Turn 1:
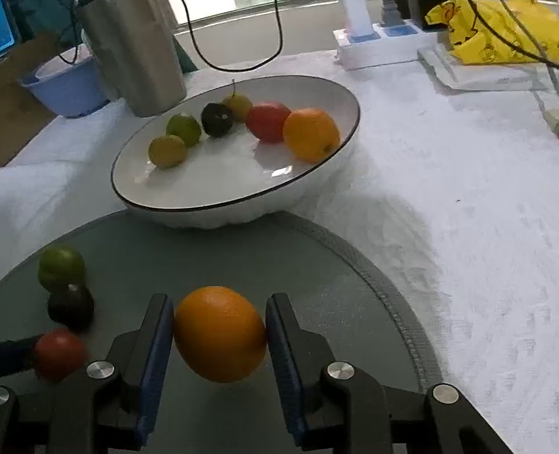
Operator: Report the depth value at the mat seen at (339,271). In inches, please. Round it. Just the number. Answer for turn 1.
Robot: 7
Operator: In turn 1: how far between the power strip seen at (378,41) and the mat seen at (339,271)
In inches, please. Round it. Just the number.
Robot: 10
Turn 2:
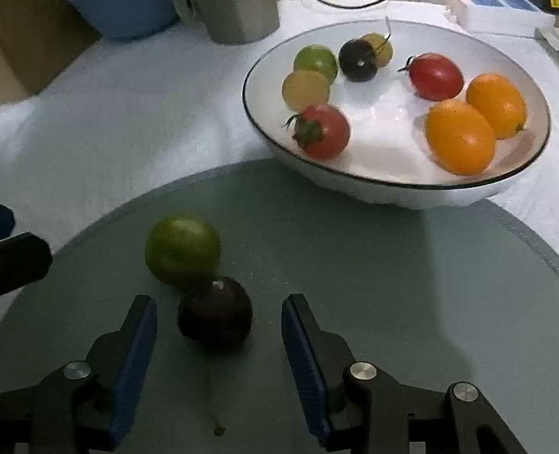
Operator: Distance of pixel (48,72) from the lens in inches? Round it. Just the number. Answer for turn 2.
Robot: 13
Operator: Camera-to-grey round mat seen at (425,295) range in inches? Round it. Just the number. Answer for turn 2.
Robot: 5
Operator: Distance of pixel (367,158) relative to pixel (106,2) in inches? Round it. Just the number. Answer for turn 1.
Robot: 11
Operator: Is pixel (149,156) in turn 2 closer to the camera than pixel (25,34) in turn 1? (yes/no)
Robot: yes
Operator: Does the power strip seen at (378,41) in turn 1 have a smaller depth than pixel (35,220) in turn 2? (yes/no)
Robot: no
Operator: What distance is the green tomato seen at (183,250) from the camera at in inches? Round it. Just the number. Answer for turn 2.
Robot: 5
